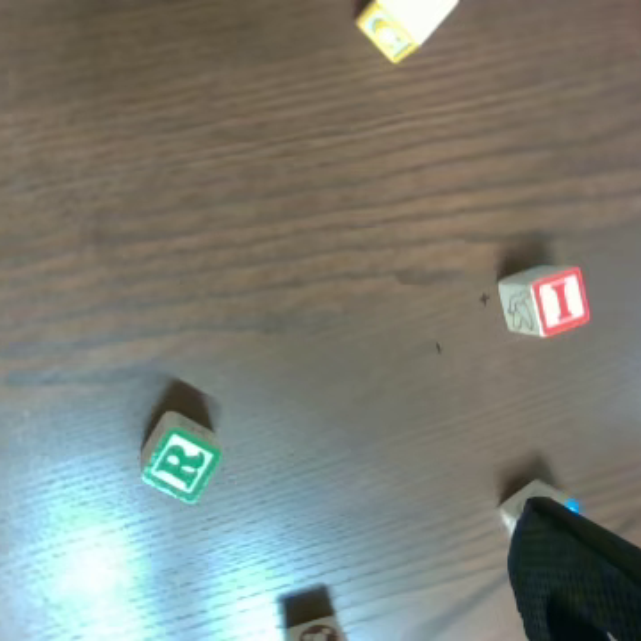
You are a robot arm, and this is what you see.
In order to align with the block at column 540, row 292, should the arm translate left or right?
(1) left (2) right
(2) right
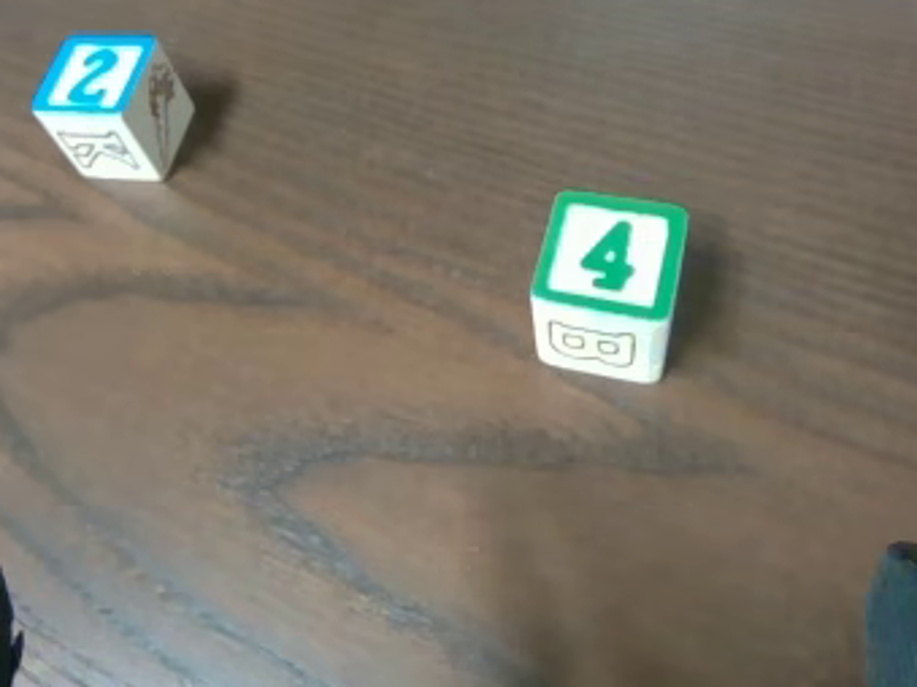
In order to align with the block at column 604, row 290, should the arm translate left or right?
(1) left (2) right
(2) right
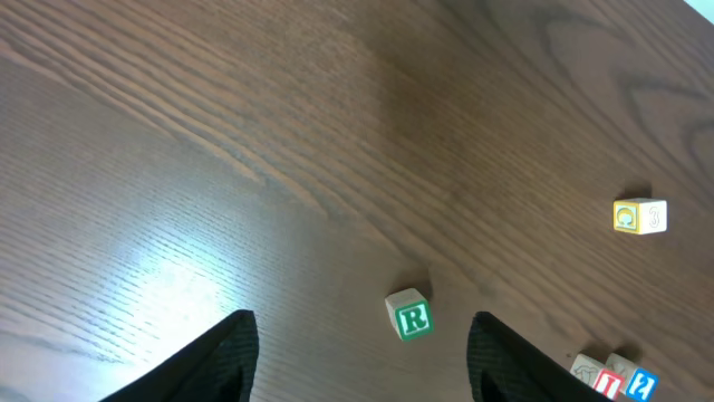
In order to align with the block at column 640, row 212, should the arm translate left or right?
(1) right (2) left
(1) right
